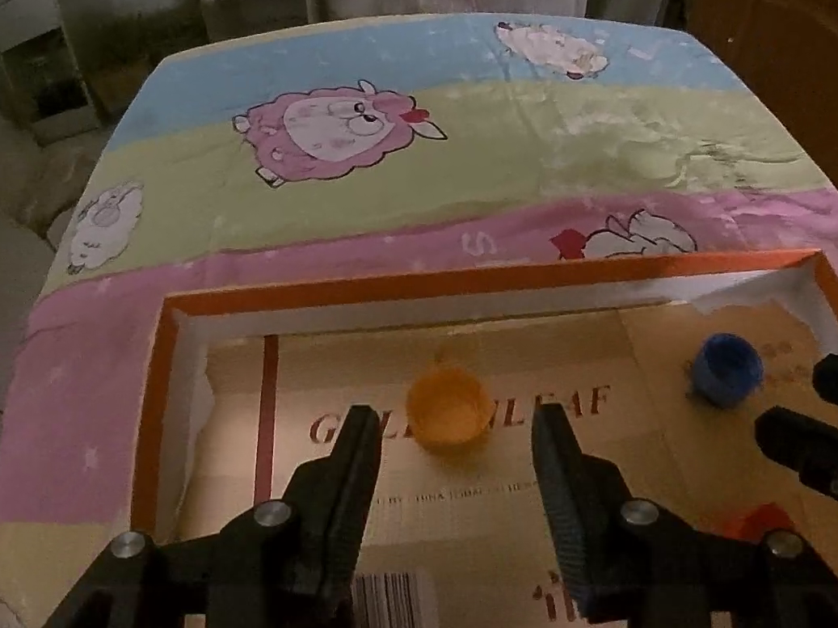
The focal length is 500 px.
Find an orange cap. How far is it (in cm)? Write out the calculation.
Location: (448, 405)
Edges: (422, 373), (472, 446)
Apparent span = √((472 - 422)² + (446 - 373)²) = 88 px
True span ≈ 3.1 cm
Depth = focal length · true span / apparent span = 500 · 3.1 / 88 = 17.6 cm
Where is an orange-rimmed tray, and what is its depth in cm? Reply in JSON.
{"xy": [490, 281], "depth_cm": 18.6}
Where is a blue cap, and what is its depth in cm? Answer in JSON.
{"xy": [726, 368], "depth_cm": 18.1}
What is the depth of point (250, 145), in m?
0.278
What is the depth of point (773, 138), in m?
0.328
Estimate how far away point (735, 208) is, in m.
0.267
